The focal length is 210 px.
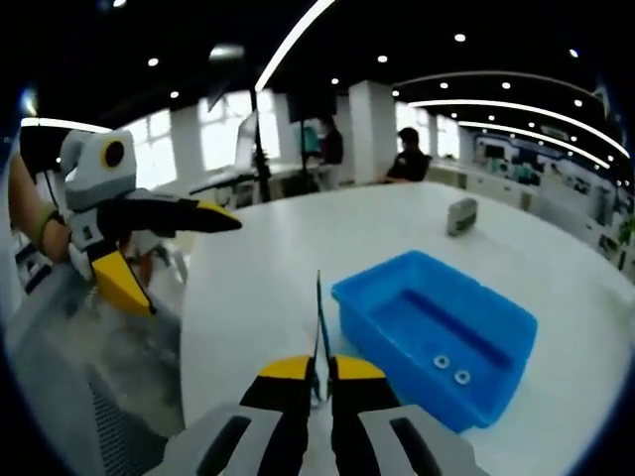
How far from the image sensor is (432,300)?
0.212 meters

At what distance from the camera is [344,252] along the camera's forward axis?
356mm

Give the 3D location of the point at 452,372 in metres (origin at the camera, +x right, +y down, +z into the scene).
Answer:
(0.117, 0.107, 0.136)

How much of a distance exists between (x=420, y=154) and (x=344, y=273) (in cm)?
198.7

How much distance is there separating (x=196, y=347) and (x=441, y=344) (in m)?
0.251

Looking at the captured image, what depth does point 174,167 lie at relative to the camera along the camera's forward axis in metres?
3.036

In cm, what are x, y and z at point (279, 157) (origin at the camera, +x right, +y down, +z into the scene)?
(-82.5, -187.6, 382.1)

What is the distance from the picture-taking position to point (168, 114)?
8.345 feet

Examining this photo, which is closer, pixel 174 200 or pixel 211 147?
pixel 174 200

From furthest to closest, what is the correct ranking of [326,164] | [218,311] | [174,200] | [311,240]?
[326,164], [311,240], [218,311], [174,200]

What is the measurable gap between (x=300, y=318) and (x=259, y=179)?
2.591 ft

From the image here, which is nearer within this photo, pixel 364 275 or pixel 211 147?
pixel 364 275

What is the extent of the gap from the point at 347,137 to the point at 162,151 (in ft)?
12.479

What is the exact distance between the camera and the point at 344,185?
4223 millimetres

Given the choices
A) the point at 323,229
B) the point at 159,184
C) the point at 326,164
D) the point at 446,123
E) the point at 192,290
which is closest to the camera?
the point at 192,290

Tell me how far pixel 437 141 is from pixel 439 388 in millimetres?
6262

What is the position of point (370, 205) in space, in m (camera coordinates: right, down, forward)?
(0.148, -0.137, 0.605)

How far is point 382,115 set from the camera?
318.9 cm

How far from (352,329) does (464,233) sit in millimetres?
391

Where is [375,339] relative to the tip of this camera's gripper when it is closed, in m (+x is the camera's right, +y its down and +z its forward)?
(0.038, 0.005, 0.021)

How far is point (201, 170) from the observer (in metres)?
3.308

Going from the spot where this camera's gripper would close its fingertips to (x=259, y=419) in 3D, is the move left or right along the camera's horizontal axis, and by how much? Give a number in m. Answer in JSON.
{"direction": "left", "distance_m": 0.023}

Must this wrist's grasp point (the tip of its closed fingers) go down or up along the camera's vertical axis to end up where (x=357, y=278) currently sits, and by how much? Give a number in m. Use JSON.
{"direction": "up", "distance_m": 0.037}

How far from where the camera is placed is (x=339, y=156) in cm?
239.2

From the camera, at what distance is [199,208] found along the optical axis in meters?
0.163

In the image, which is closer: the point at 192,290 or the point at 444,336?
the point at 444,336

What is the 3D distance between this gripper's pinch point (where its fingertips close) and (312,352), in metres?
0.067
